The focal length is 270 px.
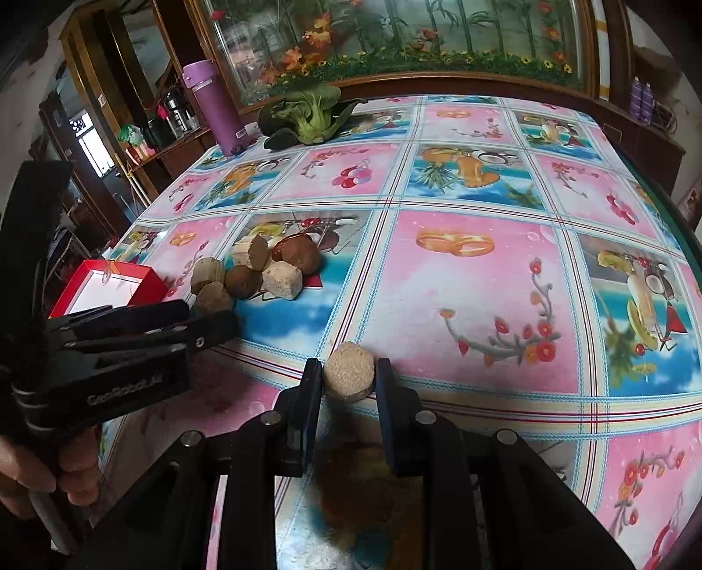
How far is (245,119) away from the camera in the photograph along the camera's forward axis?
114.0 centimetres

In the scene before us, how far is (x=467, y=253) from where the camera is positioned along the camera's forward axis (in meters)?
0.162

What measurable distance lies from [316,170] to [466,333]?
0.245 meters

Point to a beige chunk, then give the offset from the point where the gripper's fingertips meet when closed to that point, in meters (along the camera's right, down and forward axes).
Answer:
[350, 377], offset (0.000, -0.001, -0.014)

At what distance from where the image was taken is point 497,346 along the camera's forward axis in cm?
12.2

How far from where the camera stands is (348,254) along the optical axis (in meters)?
0.186

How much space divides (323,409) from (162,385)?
0.076m

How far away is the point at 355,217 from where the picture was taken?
20.9 cm

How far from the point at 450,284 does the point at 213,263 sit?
0.166 m

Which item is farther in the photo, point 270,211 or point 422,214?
point 270,211

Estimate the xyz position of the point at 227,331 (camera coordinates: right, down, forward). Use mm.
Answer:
(-72, 21, 150)

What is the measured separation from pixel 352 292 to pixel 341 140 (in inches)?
11.07

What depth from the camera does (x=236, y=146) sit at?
436 millimetres

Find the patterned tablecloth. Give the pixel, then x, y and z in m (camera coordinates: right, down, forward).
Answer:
(483,285), at (0.080, -0.006, 0.146)

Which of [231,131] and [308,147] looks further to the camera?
[231,131]

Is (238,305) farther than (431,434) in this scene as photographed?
Yes

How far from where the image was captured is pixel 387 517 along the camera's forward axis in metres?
0.086

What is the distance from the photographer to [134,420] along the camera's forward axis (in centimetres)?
13.8

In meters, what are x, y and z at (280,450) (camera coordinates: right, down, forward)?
(-0.020, 0.044, 0.067)
